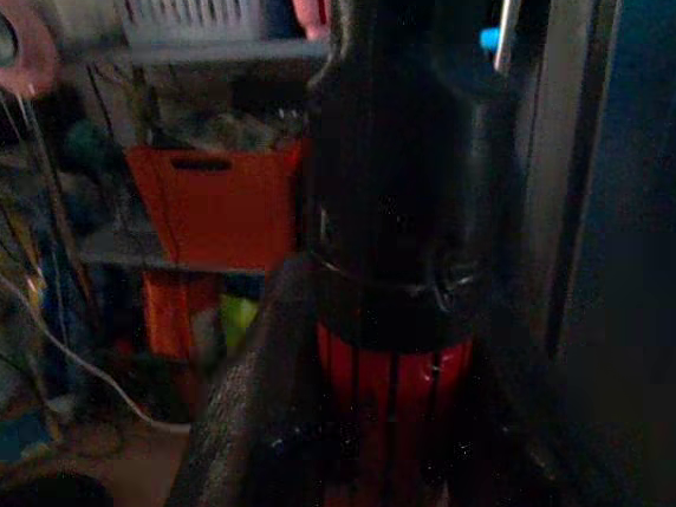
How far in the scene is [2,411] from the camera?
1.09 meters

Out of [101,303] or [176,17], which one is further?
[101,303]

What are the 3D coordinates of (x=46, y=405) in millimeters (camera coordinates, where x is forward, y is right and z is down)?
(1035, -627, 328)

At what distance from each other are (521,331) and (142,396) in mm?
1045

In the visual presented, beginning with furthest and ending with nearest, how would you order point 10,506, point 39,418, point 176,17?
1. point 39,418
2. point 10,506
3. point 176,17

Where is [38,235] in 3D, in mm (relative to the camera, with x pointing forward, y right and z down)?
(964, -601, -35)

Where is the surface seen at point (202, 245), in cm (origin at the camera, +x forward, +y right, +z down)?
(80.6, -22.7, -1.4)

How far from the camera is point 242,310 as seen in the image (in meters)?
0.87

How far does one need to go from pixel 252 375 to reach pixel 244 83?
1.03 m

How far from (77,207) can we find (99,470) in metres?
0.53

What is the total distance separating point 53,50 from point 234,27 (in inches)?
11.09

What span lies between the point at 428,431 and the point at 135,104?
1.06m

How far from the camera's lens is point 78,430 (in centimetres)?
103.8

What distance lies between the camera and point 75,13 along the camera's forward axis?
2.366 feet

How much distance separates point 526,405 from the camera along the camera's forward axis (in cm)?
5.6

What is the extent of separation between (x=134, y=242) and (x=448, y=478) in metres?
0.95

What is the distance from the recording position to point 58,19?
0.71m

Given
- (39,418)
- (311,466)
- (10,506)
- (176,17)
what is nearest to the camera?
(311,466)

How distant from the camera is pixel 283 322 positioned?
66 mm

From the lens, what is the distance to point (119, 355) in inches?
37.64

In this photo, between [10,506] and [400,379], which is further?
[10,506]

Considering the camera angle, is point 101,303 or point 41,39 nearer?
point 41,39

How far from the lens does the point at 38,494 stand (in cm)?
88.6
